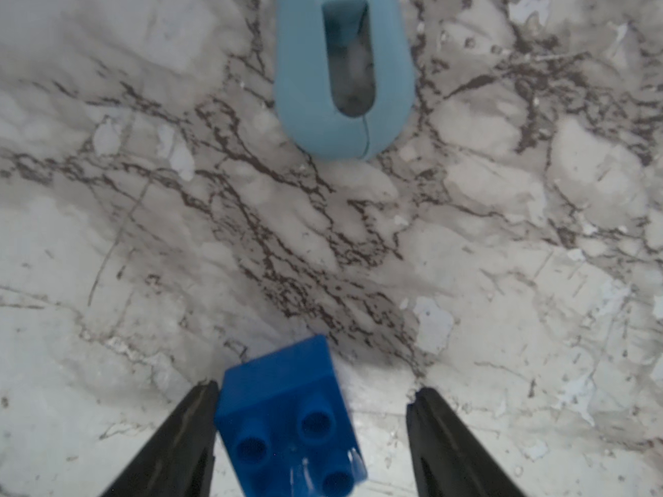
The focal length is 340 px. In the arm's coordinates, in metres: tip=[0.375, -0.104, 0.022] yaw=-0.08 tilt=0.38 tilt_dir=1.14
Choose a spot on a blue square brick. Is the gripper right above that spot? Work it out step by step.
Blue square brick: at (288, 423)
Where the gripper would land: (310, 400)
Gap right in the picture ≈ -0.007 m
Gap up in the picture ≈ 0.003 m
Picture right, in the arm's axes = (cos(yaw), sin(yaw)) = (cos(-0.08), sin(-0.08)) = (0.997, -0.080)
Picture up, in the arm's axes = (-sin(yaw), cos(yaw)) = (0.080, 0.997)
Move = gap right × picture right + gap up × picture up = -0.007 × (0.997, -0.080) + 0.003 × (0.080, 0.997) = (-0.007, 0.004) m
Goal = tip + move = (0.375, -0.104) + (-0.007, 0.004) = (0.368, -0.100) m
Length of the move = √((-0.007)² + 0.004²) = 0.008 m
Lined up (within 0.02 m)? 0.008 < 0.02, so yes
